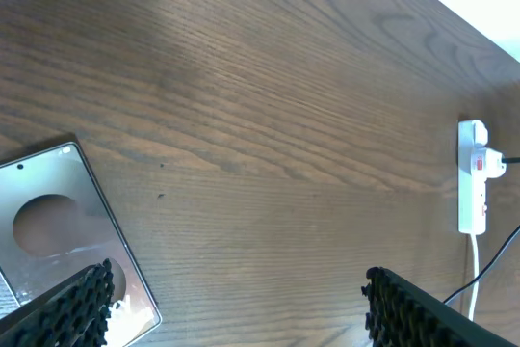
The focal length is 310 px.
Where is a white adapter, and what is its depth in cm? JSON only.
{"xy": [481, 165], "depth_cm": 54.0}
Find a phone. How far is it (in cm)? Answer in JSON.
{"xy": [34, 202], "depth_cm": 21.5}
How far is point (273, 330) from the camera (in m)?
0.336
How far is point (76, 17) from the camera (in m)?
0.241
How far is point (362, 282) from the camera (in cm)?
41.9
